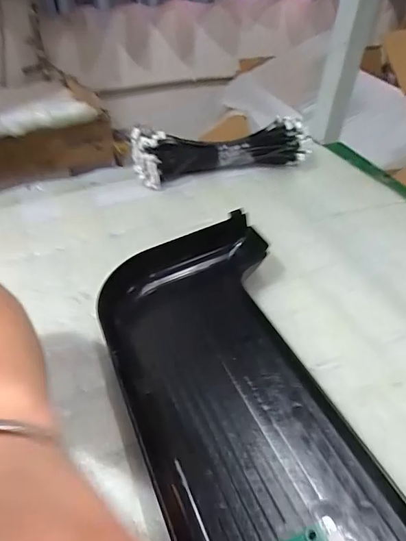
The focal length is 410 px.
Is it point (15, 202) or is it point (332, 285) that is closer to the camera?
point (332, 285)

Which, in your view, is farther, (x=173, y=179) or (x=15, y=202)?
(x=173, y=179)

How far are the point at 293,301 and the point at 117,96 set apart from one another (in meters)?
1.699

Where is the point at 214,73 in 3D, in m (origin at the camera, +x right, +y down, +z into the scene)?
(0.056, -0.981, 2.047)

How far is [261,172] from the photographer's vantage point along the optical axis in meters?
0.637

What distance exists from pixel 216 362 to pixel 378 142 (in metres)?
1.058

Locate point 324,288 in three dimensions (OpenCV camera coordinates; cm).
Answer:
(13.7, 2.0, 46.2)

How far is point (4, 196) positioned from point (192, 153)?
267mm

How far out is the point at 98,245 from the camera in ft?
1.627

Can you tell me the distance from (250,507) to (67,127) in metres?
1.526

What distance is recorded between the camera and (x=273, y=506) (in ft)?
0.903

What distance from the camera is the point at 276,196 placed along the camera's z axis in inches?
22.79

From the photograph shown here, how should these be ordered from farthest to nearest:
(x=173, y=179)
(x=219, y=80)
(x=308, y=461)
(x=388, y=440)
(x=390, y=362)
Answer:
(x=219, y=80) > (x=173, y=179) > (x=390, y=362) > (x=388, y=440) > (x=308, y=461)

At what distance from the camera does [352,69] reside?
0.669 m

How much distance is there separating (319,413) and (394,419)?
0.084m

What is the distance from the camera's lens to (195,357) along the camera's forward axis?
0.374 meters

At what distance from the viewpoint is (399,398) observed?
365 millimetres

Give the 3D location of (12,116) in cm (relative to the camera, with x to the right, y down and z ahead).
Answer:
(-63.6, -51.5, 137.5)

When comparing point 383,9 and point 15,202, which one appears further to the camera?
point 383,9

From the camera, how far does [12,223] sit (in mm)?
523

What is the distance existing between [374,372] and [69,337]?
29.1 centimetres

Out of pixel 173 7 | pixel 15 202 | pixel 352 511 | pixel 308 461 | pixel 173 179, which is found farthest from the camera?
pixel 173 7

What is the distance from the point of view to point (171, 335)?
0.395 m
